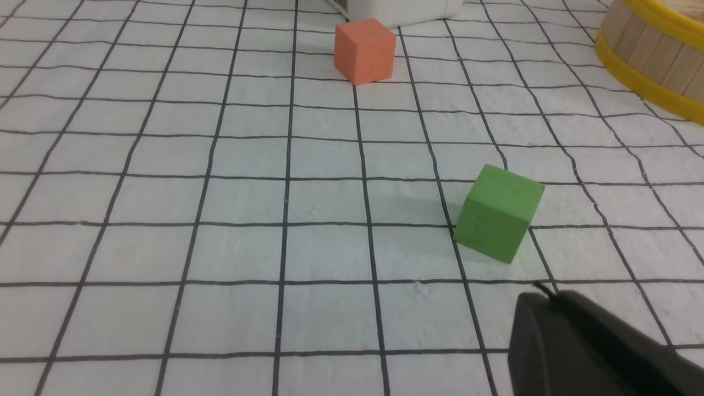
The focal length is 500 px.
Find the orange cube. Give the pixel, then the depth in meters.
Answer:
[365,50], 0.410 meters

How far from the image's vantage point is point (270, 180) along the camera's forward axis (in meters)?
0.336

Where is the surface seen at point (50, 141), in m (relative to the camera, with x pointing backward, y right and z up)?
(-0.342, -0.208, 0.043)

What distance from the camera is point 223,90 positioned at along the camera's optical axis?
0.408m

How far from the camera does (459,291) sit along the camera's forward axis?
0.281 m

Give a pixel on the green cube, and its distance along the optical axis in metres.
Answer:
(499,213), 0.278 metres

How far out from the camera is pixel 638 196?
352mm

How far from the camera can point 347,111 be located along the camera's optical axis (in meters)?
0.402

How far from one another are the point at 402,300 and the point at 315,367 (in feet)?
0.203

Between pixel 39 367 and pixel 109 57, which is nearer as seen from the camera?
pixel 39 367

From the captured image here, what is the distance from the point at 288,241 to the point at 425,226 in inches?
3.44

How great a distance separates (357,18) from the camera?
474mm

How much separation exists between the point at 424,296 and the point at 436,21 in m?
0.343

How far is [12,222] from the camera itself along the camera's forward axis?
0.289 m

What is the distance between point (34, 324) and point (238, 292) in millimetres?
98

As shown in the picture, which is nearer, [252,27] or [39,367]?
[39,367]

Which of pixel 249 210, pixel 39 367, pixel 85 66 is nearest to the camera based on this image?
pixel 39 367

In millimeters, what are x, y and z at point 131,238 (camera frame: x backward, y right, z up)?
(-291, -131, -20)

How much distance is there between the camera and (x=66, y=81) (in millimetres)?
395
